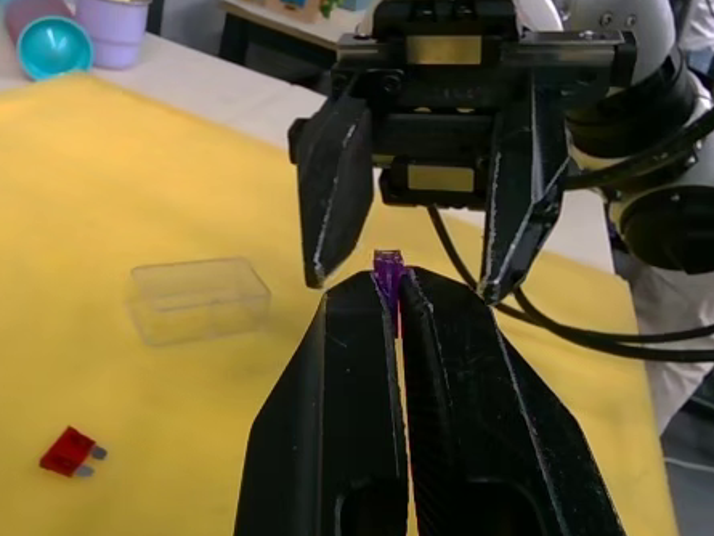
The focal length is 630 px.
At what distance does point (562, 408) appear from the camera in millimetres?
70

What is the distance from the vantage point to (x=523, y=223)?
12.1 cm

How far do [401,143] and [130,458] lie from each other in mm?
159

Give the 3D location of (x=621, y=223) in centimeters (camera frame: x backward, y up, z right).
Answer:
(-33.2, 2.3, 13.8)

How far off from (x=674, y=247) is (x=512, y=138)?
21.2cm

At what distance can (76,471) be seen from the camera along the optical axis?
0.228 m

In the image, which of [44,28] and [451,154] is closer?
[451,154]

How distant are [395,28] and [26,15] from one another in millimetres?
544

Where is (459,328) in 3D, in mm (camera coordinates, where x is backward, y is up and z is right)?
(-77, -7, 12)

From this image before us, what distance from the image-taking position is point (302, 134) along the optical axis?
0.162 meters

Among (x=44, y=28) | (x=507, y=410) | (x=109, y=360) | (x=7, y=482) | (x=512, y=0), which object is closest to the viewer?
(x=507, y=410)

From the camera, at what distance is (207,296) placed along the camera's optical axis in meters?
0.329

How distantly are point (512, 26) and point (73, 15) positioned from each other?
0.611 m

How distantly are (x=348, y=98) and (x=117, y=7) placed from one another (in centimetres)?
56.6

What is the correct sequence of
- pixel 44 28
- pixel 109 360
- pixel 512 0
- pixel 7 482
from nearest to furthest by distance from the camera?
pixel 512 0
pixel 7 482
pixel 109 360
pixel 44 28

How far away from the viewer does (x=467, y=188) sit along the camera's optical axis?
0.181 metres

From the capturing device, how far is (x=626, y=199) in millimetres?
321

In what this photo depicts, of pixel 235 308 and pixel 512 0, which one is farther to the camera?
pixel 235 308

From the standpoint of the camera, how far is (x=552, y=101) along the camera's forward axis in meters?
0.156

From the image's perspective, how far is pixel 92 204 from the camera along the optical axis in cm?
38.5

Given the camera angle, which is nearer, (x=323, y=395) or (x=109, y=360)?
(x=323, y=395)

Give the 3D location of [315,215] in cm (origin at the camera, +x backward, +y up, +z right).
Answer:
(-13.3, 1.1, -0.9)

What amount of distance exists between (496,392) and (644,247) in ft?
0.957
